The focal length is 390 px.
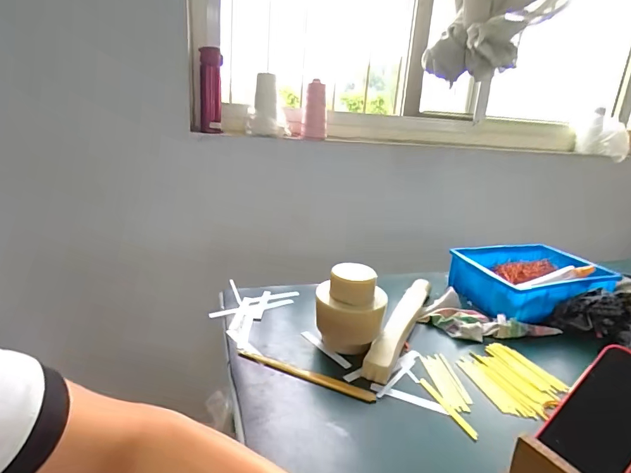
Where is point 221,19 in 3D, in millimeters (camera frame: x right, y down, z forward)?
(-222, -511, 926)

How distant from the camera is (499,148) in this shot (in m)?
1.426

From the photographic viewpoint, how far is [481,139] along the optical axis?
4.564 ft

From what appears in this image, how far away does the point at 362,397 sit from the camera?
20.80 inches

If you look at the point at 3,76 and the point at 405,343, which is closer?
the point at 405,343

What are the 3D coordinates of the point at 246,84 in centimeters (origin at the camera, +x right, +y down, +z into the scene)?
(-18.3, -40.4, 104.3)

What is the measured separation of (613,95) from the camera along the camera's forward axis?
1689mm

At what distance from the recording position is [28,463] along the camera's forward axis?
0.235 metres

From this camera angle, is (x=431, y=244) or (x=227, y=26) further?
(x=431, y=244)

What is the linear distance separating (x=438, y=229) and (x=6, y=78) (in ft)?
6.003

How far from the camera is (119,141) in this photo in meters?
1.648

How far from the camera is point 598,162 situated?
5.022ft

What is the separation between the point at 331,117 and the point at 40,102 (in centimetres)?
115.3

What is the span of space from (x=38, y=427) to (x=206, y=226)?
1.732m

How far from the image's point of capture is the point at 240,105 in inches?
43.55

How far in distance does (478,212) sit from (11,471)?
1718mm

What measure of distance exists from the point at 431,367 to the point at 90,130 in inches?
64.87

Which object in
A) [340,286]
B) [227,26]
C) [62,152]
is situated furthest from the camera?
[62,152]

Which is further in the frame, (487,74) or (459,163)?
(459,163)

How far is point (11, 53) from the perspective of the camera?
4.449ft

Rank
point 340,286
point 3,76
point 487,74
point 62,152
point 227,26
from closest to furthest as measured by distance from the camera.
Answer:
1. point 340,286
2. point 227,26
3. point 487,74
4. point 3,76
5. point 62,152

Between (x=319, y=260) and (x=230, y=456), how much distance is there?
1.738 m

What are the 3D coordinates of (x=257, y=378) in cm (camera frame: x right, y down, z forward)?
(-8.1, 20.0, 55.3)
